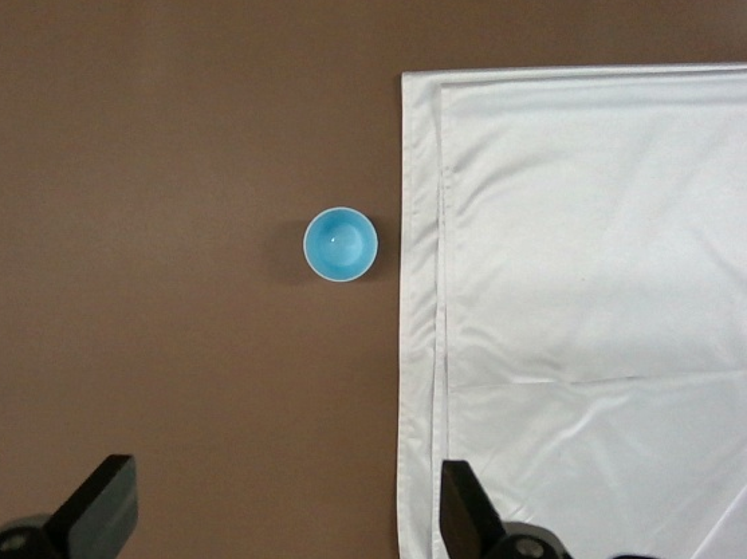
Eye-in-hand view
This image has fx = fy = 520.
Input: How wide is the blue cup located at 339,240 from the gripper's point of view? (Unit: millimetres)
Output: 83 millimetres
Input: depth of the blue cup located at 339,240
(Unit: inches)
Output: 24.2 inches
